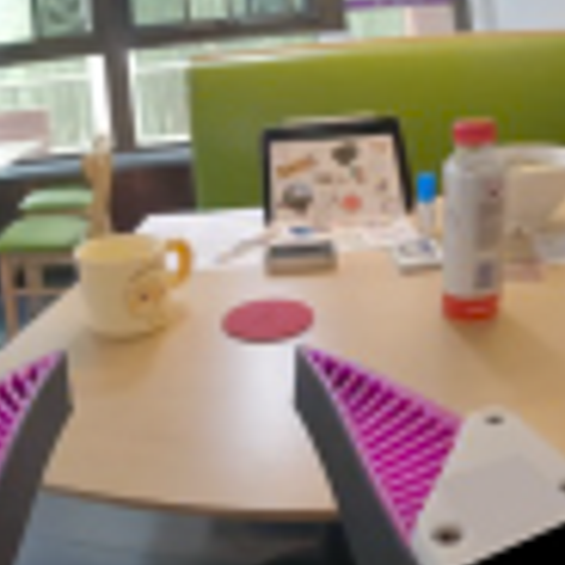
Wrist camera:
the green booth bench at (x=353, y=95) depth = 1319mm.
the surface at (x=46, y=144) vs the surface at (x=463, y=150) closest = The surface at (x=463, y=150).
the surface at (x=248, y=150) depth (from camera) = 1381mm.
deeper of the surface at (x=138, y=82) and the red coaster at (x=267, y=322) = The surface at (x=138, y=82).
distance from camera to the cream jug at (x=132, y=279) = 473mm.
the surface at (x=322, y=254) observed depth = 658mm.
